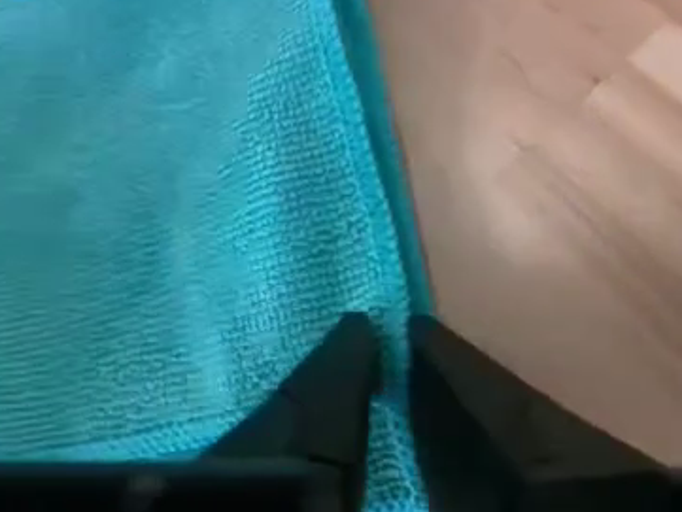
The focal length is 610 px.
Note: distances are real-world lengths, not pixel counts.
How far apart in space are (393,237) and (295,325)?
2.6 cm

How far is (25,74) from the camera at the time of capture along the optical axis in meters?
0.167

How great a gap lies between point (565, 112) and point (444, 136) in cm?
2.2

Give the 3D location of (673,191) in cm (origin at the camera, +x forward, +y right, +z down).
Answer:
(9.8, 5.4, -1.0)

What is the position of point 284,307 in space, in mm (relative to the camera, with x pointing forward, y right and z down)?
(121, -11, 10)

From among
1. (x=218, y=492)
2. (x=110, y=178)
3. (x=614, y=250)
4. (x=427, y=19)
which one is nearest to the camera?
(x=218, y=492)

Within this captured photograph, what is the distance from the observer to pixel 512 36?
0.115 meters

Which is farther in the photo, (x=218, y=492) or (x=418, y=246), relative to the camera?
(x=418, y=246)

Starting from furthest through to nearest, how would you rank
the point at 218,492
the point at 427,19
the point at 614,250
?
1. the point at 427,19
2. the point at 614,250
3. the point at 218,492

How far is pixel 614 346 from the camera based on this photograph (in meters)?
0.098

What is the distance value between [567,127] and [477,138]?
1.6cm

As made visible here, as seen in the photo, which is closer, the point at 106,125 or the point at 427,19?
the point at 427,19

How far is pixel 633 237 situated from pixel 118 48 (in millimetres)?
132

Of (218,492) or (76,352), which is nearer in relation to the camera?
(218,492)

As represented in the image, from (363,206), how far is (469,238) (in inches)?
0.83

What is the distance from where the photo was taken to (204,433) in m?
0.124

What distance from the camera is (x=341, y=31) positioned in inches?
5.02

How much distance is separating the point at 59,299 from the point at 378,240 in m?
0.081

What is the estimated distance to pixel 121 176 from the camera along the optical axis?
14.9cm

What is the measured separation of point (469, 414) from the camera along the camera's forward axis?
0.228 feet

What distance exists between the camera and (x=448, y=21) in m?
0.122

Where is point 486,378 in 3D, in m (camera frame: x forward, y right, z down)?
(0.078, 0.018, 0.016)

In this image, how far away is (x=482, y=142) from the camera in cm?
11.4
